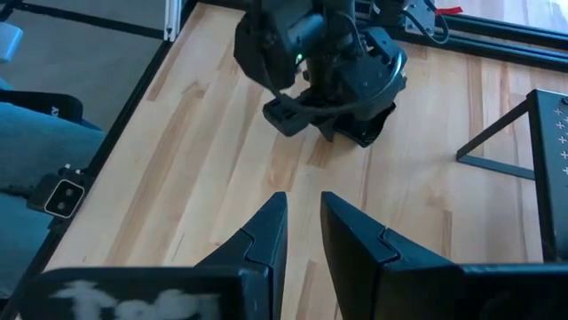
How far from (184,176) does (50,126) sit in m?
0.52

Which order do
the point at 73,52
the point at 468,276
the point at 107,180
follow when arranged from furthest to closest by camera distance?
1. the point at 73,52
2. the point at 107,180
3. the point at 468,276

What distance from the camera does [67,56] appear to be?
161.5 cm

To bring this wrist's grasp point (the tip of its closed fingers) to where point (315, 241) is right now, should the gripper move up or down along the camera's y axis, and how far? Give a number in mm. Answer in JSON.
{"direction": "down", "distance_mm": 89}

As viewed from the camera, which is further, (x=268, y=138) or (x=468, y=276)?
(x=268, y=138)

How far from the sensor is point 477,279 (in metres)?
0.04

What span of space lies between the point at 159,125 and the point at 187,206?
0.14 m

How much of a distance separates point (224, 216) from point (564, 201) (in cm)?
35.1

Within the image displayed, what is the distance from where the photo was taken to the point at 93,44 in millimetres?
1655

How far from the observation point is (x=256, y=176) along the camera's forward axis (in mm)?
413

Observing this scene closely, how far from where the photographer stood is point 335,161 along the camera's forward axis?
0.42 meters

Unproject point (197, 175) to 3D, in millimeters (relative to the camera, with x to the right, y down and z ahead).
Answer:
(-122, 24, 413)

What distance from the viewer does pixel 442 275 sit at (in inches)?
1.59

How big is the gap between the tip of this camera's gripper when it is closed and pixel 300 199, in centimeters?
29.3

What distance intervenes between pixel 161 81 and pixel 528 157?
0.59m

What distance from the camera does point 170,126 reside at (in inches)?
17.59

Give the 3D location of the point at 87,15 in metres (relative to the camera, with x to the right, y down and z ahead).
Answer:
(-1.199, -0.877, 1.756)

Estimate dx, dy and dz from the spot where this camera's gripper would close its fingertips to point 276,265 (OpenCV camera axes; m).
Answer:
(-0.012, 0.006, -0.043)

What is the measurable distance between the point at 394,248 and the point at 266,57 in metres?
0.21

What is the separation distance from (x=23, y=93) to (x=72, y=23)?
1262mm

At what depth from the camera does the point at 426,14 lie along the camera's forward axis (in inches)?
19.89

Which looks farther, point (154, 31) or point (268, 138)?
point (154, 31)

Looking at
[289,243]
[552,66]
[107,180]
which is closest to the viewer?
[289,243]

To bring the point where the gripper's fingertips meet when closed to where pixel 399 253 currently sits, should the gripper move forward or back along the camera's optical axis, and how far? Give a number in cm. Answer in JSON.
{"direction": "back", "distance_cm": 4.7}

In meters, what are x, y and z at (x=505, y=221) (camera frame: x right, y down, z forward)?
(0.301, 0.085, 0.386)

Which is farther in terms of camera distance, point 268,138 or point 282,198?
point 268,138

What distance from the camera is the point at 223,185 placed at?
40.7 cm
